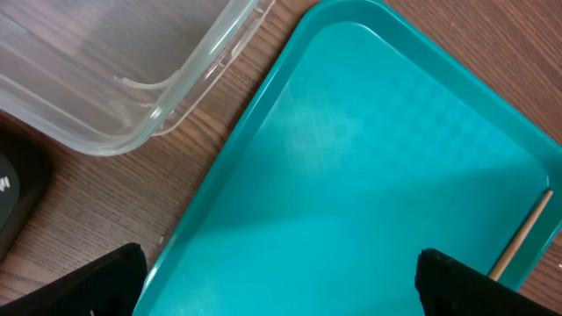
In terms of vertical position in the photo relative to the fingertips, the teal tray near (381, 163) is further up.
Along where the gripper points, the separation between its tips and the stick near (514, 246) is 0.14 m.
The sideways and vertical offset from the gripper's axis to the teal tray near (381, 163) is 0.08 m to the right and 0.04 m down.
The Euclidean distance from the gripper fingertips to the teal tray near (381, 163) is 0.17 m.
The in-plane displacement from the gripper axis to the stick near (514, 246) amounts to 0.22 m to the right and 0.12 m down.
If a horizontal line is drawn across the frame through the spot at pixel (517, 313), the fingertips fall above it.
